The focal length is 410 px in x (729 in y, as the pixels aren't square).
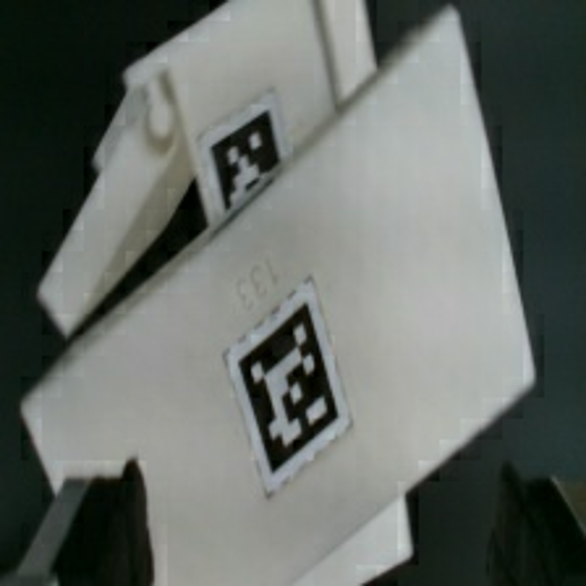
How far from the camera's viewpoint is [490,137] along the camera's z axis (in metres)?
0.276

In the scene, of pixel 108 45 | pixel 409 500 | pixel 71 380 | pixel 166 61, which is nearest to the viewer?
pixel 71 380

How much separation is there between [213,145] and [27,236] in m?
0.189

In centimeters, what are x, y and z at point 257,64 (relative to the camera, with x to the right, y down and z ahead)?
(-1.2, -3.9, 12.8)

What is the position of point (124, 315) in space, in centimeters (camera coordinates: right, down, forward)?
(-4.2, 0.4, 10.1)

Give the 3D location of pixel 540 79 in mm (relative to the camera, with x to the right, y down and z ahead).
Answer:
(161, -78, 275)

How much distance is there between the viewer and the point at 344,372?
4.24 inches

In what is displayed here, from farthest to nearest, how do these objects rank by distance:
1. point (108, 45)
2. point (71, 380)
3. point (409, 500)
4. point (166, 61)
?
point (409, 500)
point (108, 45)
point (166, 61)
point (71, 380)

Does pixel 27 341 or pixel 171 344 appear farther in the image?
pixel 27 341

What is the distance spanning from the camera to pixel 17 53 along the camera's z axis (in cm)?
24.4

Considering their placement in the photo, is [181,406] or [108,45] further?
[108,45]

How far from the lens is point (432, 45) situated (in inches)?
3.94

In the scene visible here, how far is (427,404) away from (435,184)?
3.3 cm

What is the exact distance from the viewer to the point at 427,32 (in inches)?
3.94

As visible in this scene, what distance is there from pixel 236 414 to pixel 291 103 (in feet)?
0.190

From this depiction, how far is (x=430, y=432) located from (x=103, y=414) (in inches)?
3.32

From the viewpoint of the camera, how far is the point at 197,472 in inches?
4.20

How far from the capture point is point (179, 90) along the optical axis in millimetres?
127

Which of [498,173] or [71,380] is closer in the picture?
[71,380]

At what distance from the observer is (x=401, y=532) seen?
0.151 metres

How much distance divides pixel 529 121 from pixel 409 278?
222 millimetres

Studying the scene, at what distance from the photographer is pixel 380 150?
10.2cm

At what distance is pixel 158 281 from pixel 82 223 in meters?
0.046
